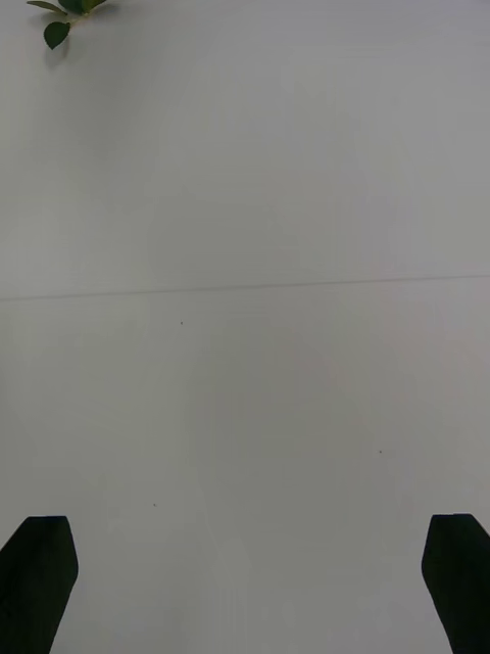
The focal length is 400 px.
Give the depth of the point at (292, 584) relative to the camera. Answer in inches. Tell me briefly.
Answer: 11.6 inches, roughly.
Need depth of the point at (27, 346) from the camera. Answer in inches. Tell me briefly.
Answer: Around 14.5 inches.
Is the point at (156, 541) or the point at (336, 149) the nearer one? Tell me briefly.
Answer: Should be the point at (156, 541).
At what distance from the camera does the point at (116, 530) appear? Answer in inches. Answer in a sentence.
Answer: I'd estimate 12.6 inches.
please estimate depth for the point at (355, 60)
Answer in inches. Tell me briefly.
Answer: 15.4 inches.
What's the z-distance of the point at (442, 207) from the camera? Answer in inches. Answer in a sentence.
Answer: It's 13.6 inches away.
